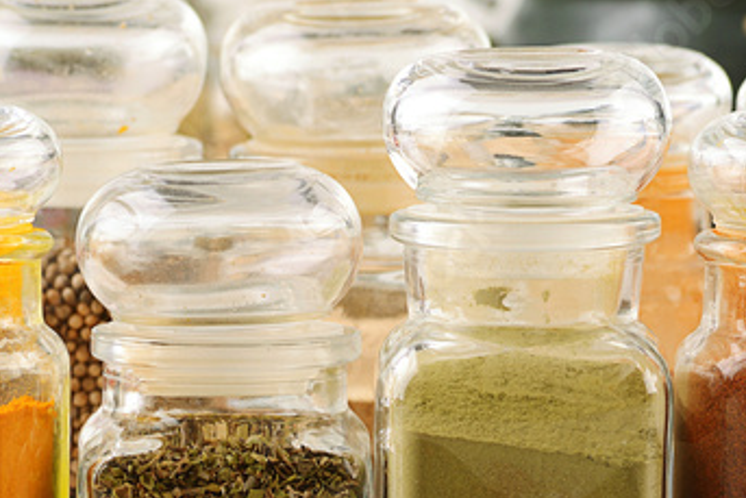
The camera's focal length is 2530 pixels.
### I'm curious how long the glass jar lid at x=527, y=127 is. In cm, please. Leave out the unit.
4.7

